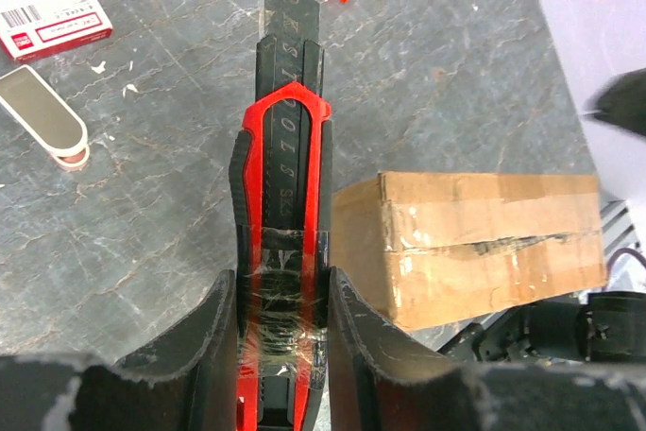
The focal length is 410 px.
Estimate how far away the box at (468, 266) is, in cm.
21.6
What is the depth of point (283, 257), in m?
0.132
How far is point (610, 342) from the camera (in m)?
0.374
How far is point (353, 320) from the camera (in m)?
0.095
